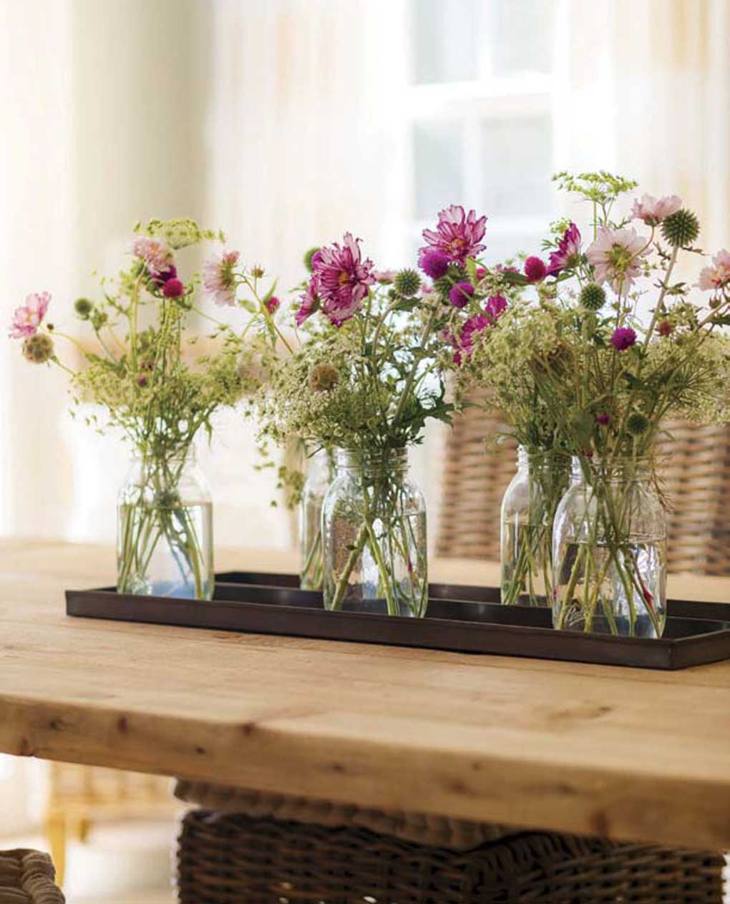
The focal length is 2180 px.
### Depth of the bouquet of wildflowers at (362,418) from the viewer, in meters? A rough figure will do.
1.72 meters

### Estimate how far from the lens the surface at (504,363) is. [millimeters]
1633 millimeters

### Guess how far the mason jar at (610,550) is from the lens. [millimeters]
1630 millimeters

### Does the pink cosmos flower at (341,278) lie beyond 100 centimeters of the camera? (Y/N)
Y

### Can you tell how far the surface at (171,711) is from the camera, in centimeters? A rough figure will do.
147 centimeters

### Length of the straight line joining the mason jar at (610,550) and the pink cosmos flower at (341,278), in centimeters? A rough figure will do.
29 centimeters

